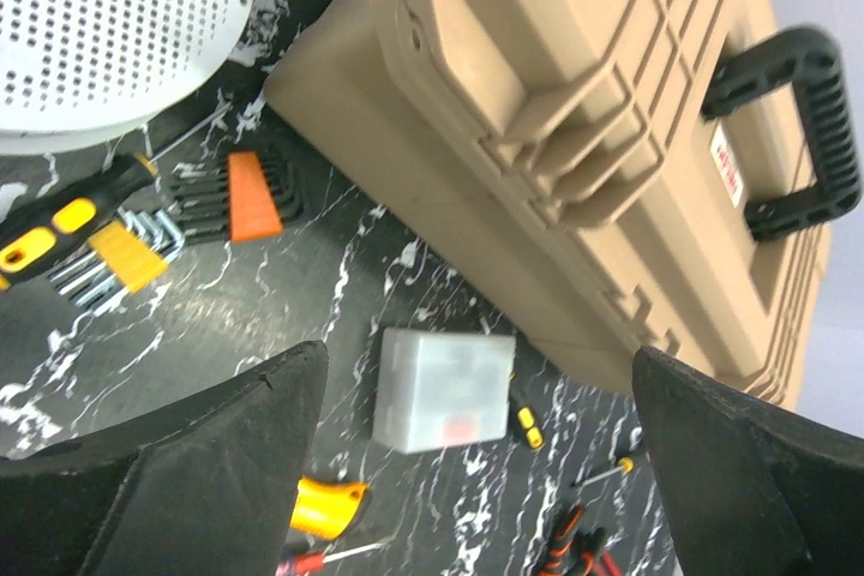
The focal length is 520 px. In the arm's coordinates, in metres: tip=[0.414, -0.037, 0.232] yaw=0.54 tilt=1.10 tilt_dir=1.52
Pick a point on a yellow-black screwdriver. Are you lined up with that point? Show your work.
Yellow-black screwdriver: at (43, 231)
Where the gripper would land, going straight down: (199, 312)
Offset right in the image ≈ -0.071 m
Offset up in the image ≈ 0.041 m
Image right, in the arm's axes = (cos(yaw), sin(yaw)) = (cos(0.54), sin(0.54)) = (0.858, 0.514)
Image up, in the arm's axes = (-sin(yaw), cos(yaw)) = (-0.514, 0.858)
Move = offset right × image right + offset up × image up = -0.071 × (0.858, 0.514) + 0.041 × (-0.514, 0.858) = (-0.082, -0.001) m
New position = tip + move = (0.414, -0.037) + (-0.082, -0.001) = (0.332, -0.038) m
Length of the move = √((-0.082)² + (-0.001)²) = 0.082 m
Lined up (within 0.02 m)? 0.082 ≥ 0.02, so no
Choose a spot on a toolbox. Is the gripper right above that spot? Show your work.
Toolbox: at (574, 132)
Where the gripper would land, going straight down: (199, 312)
Offset right in the image ≈ 0.069 m
Offset up in the image ≈ 0.079 m
Image right, in the arm's axes = (cos(yaw), sin(yaw)) = (cos(0.54), sin(0.54)) = (0.858, 0.514)
Image up, in the arm's axes = (-sin(yaw), cos(yaw)) = (-0.514, 0.858)
Move = offset right × image right + offset up × image up = 0.069 × (0.858, 0.514) + 0.079 × (-0.514, 0.858) = (0.019, 0.103) m
New position = tip + move = (0.414, -0.037) + (0.019, 0.103) = (0.433, 0.066) m
Length of the move = √(0.019² + 0.103²) = 0.105 m
Lined up (within 0.02 m)? 0.105 ≥ 0.02, so no
